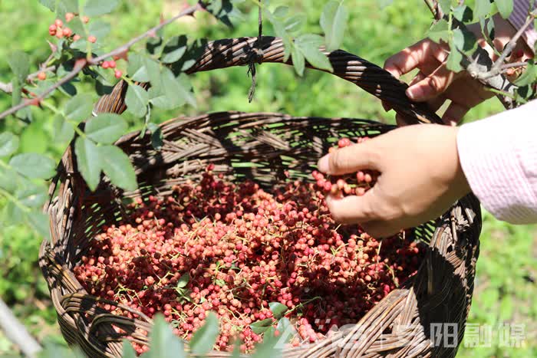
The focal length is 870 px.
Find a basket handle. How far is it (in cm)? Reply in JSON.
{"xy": [275, 54], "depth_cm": 69.3}
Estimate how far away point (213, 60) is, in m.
0.699
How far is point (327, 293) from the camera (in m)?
0.741
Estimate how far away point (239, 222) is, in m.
0.764
